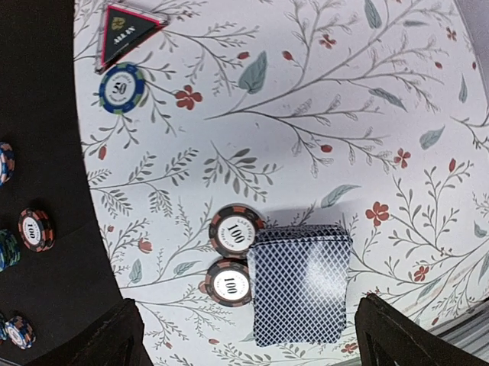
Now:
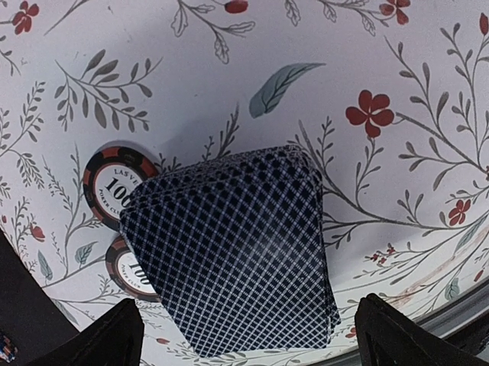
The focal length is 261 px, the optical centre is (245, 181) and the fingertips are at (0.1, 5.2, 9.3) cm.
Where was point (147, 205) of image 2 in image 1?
[270, 243]
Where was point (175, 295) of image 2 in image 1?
[261, 300]
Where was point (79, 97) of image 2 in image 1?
[224, 171]
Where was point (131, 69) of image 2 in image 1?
[264, 166]
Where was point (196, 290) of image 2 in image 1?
[274, 298]
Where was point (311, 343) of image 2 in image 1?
[328, 338]
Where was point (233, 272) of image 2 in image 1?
[296, 289]
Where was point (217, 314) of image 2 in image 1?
[280, 313]
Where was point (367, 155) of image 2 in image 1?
[372, 235]
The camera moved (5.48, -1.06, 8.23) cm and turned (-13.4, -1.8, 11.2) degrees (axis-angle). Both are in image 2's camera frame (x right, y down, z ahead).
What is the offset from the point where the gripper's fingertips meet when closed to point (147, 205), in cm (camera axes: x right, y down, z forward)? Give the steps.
Same point in image 1: (270, 243)
Lens distortion: small
With the camera's turn undone = (270, 243) rotated by (13.4, 1.8, -11.2) degrees = (283, 175)
Parallax in x = 283 - 147 = 136 px
Pixels from centre = 283 - 245 = 38 px
Depth = (focal length * move right - pixels from centre * move ahead) / parallax = (261 * 5.48 - 38 * 8.23) / 136 = (1430.28 - 312.74) / 136 = 1117.54 / 136 = 8.2 cm
Right of the camera: about -3.3 cm
Down from the camera: about 0.8 cm
Offset = (right, down, depth) - fingertips = (-3.3, 0.8, 8.2) - (0.1, 5.2, 9.3) = (-3.4, -4.4, -1.1) cm
Would the fingertips close on that exact spot? no
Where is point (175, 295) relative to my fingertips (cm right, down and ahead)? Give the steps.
Same point in image 1: (261, 300)
Lens distortion: too large to triangulate
Depth by eye: about 8.8 cm
Right of the camera: about -2.6 cm
Down from the camera: about 4.3 cm
Offset = (right, down, depth) - fingertips = (-2.6, 4.3, 8.8) - (0.1, 5.2, 9.3) = (-2.7, -0.9, -0.5) cm
Would the fingertips close on that exact spot? maybe
